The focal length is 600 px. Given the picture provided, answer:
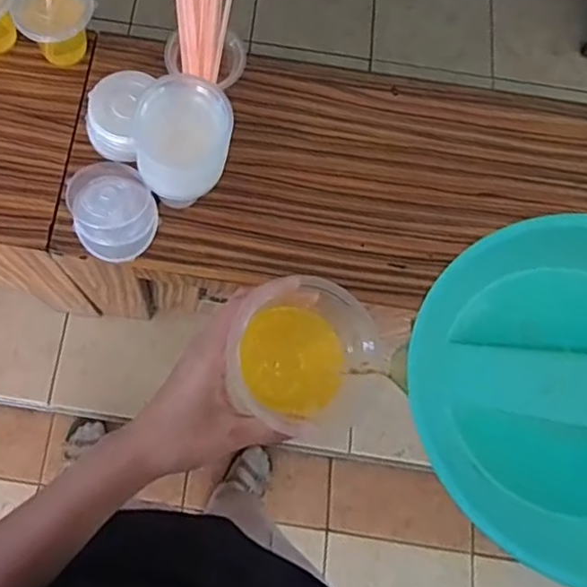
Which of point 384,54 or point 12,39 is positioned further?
point 384,54

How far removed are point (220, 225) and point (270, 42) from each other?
2.810 ft

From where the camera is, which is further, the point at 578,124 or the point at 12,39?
the point at 578,124

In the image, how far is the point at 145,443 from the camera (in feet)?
1.222

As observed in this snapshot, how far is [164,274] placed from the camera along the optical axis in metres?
0.689

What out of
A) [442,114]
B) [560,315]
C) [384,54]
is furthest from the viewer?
[384,54]

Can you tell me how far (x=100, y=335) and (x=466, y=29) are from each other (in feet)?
3.582

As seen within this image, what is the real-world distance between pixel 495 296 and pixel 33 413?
116.3 cm

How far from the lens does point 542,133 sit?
790mm

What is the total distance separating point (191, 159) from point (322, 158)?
22.1 cm

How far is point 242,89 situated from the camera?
716 mm

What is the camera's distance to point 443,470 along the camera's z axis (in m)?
0.261

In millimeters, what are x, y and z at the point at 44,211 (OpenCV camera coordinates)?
(-290, -95, 654)

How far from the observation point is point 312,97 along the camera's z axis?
0.737m

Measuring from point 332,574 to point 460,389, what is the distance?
1192 mm

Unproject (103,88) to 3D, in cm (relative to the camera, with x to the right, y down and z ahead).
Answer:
(-21.7, -23.4, 63.3)

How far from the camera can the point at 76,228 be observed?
0.639m

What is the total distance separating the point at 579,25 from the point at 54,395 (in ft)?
4.919

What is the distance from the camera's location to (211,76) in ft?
2.149

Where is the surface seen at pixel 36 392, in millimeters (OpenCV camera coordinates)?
(-521, 195, 1192)

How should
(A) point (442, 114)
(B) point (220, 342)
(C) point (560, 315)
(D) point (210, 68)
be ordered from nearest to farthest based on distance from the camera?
(C) point (560, 315) → (B) point (220, 342) → (D) point (210, 68) → (A) point (442, 114)

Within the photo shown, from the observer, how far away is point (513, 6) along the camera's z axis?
5.061 ft

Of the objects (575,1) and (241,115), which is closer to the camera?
(241,115)
